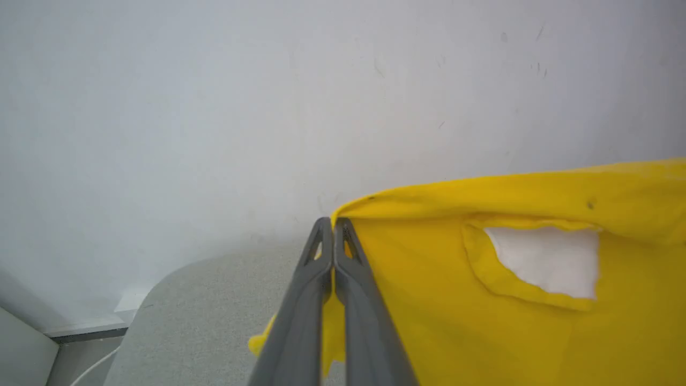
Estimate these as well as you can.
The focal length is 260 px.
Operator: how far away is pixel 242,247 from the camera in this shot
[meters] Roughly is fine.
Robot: 0.60 meters.
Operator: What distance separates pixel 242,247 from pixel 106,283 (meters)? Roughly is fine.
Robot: Around 0.38 meters.
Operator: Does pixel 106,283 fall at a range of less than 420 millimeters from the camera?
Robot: Nope.
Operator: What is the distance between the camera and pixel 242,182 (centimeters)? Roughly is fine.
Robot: About 50 centimeters.
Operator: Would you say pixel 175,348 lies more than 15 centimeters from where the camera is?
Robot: Yep.
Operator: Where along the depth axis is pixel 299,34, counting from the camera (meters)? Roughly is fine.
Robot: Pixel 299,34 sits about 0.37 meters away.
